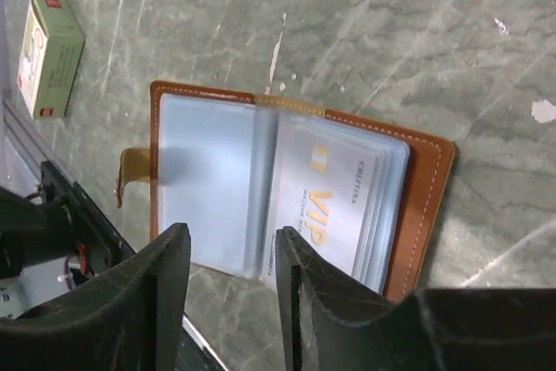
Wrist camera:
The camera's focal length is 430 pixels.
how far forward must the claw go to be level with the small white-and-red box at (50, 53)
Answer: 9 inches
quick check: the small white-and-red box left or right of the tool tip
Answer: Left
